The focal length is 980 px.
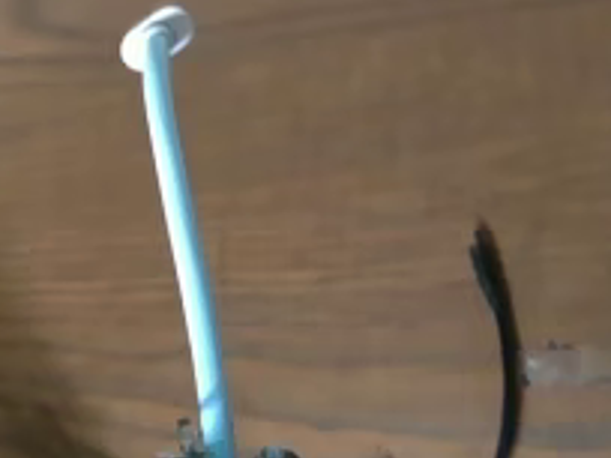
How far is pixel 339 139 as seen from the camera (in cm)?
43.2

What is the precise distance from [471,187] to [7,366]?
247mm

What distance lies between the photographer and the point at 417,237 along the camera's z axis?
410 millimetres

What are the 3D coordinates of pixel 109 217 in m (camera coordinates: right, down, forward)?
(-0.097, -0.006, 0.474)

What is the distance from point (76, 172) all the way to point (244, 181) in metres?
0.098

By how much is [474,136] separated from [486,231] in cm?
4.1

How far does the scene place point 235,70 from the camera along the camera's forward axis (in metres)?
0.460

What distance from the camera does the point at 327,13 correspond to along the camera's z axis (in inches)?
17.54

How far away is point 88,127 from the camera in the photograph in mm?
489

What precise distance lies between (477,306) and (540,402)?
4.3cm

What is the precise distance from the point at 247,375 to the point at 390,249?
8.4cm

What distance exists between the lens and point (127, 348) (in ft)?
1.497

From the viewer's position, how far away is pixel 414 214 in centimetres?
41.2

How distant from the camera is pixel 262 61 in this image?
455mm

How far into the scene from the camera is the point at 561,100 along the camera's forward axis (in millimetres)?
397

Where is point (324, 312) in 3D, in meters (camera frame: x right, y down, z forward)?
(0.007, 0.035, 0.420)

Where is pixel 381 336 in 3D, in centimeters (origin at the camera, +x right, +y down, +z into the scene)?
(3.0, 4.4, 40.8)

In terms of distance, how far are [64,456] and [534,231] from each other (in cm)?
24.0
